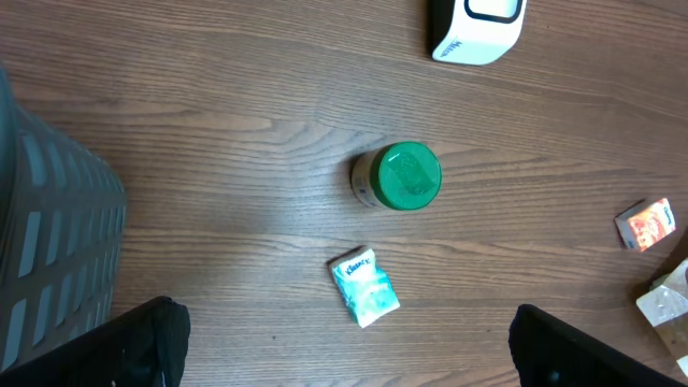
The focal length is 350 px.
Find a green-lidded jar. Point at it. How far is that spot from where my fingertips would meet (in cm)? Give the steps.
Where the fingertips would meet: pixel (341, 317), depth ≈ 9.5 cm
Green-lidded jar: pixel (398, 171), depth ≈ 32.1 cm
Ahead = object depth − fingertip depth = 32.1 − 9.5 = 22.6 cm
Right of the fingertips ≈ 5.0 cm
Down from the fingertips ≈ -5.5 cm
Straight-line distance = √(ahead² + right² + down²) = √(22.6² + 5.0² + (-5.5)²) = 23.8 cm
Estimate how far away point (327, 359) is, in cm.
39.0
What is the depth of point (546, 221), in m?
0.47
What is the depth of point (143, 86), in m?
0.34
